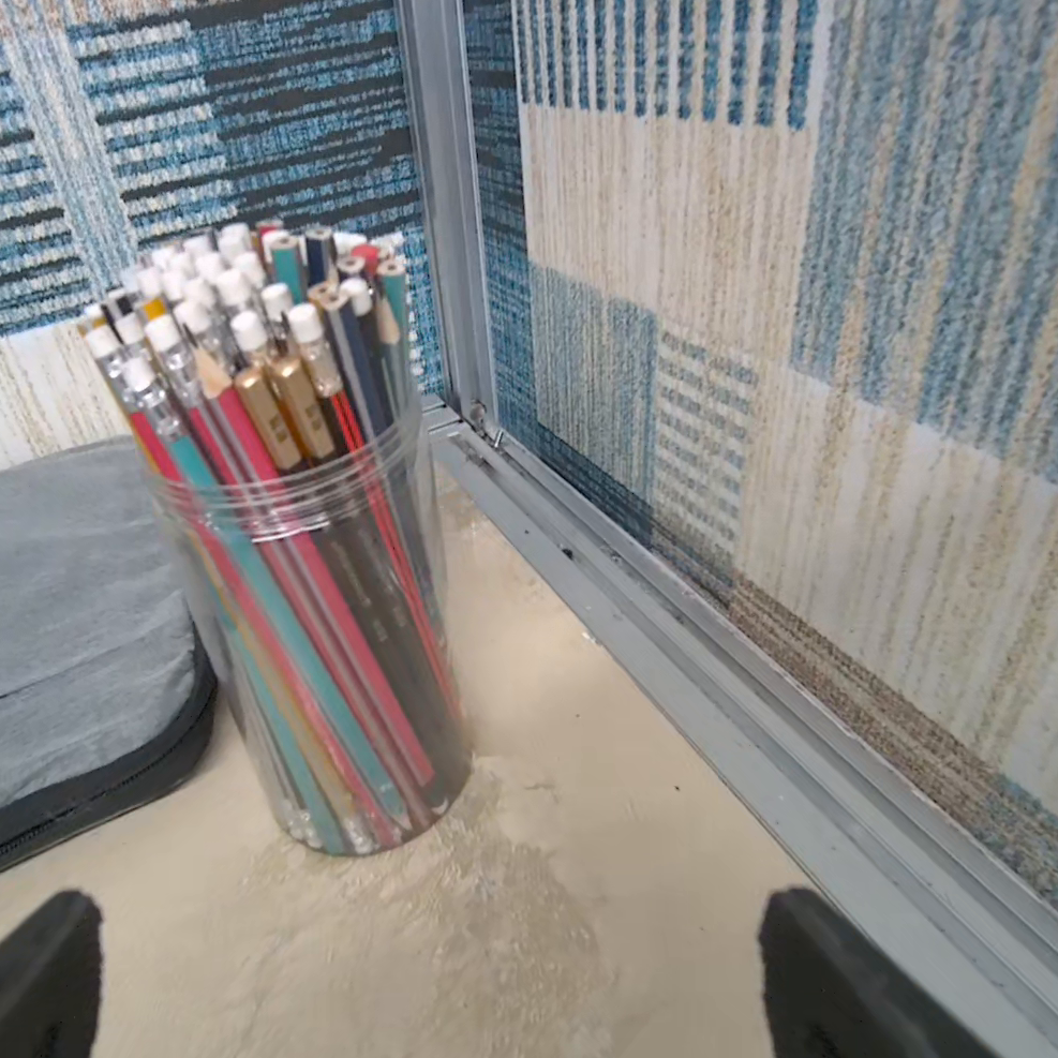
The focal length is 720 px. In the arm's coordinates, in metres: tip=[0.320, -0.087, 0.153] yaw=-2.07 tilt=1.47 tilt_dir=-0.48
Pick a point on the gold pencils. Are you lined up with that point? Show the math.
Gold pencils: at (288, 412)
Going straight down, the gripper lands: below the picture
Error right in the picture ≈ -0.033 m
Error up in the picture ≈ 0.108 m
Picture right, in the arm's axes = (cos(yaw), sin(yaw)) = (cos(-2.07), sin(-2.07)) = (-0.479, -0.878)
Picture up, in the arm's axes = (-sin(yaw), cos(yaw)) = (0.878, -0.479)
Move = error right · picture right + error up · picture up = -0.033 · (-0.479, -0.878) + 0.108 · (0.878, -0.479) = (0.111, -0.023) m
Target = tip + move = (0.320, -0.087) + (0.111, -0.023) = (0.431, -0.110) m
Distance to move = √(0.111² + (-0.023)²) = 0.113 m
Lined up (within 0.02 m)? 0.113 ≥ 0.02, so no
